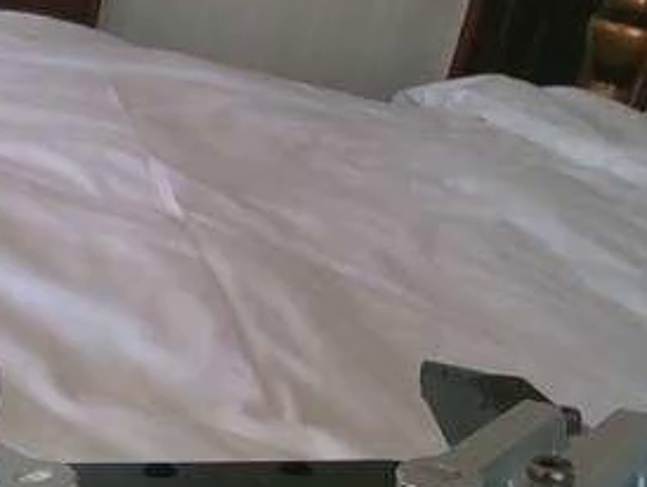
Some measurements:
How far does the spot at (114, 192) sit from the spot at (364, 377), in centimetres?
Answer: Roughly 30.5cm.
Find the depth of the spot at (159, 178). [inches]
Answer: 30.7in from the camera.
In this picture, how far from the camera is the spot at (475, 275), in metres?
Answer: That's 0.788m.
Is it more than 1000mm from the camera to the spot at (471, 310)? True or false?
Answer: False
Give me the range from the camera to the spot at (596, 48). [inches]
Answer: It's roughly 108.5in from the lens.
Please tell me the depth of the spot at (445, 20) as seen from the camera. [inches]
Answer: Roughly 155.0in from the viewpoint.
